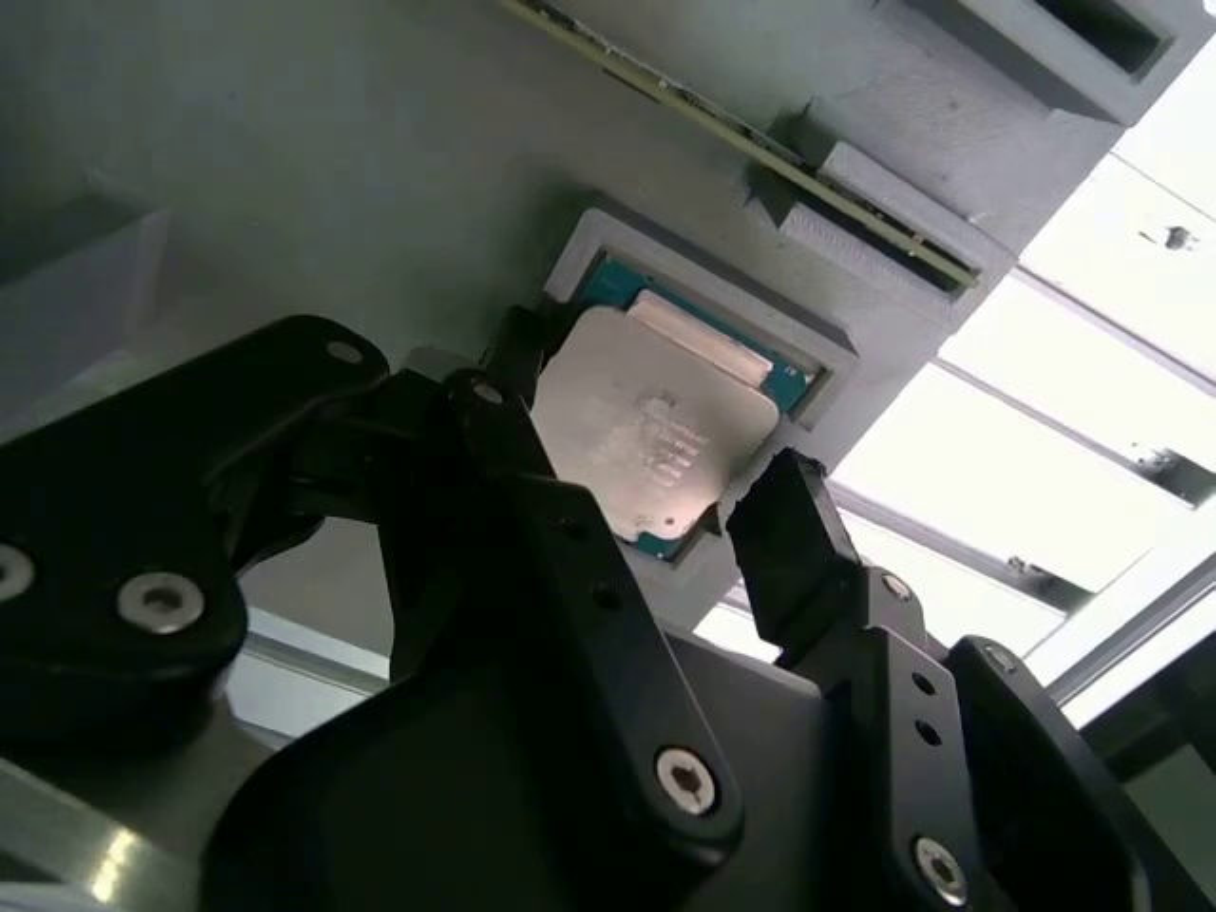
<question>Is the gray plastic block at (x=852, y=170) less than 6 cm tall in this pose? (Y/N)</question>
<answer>Y</answer>
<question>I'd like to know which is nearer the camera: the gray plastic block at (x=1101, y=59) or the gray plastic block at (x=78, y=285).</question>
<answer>The gray plastic block at (x=1101, y=59), it seems.</answer>
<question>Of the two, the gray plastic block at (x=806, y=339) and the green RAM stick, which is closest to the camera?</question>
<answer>The green RAM stick is in front.</answer>
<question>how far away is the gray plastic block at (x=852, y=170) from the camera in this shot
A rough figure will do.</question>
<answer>The camera is 11 cm from the gray plastic block at (x=852, y=170).</answer>
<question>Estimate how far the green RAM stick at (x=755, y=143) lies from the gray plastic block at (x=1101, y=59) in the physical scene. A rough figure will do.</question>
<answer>My estimate is 5 cm.</answer>
